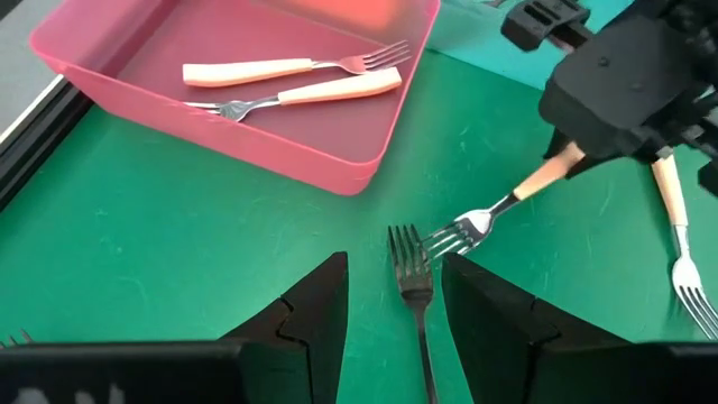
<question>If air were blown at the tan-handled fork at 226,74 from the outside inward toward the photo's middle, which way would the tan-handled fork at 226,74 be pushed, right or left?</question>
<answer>right</answer>
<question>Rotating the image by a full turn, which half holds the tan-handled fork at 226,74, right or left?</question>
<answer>left</answer>
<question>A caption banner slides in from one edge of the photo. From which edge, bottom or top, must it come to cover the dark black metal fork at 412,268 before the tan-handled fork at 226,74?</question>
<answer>bottom</answer>
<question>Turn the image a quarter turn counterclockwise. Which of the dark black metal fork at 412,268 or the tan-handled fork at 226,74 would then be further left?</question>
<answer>the tan-handled fork</answer>
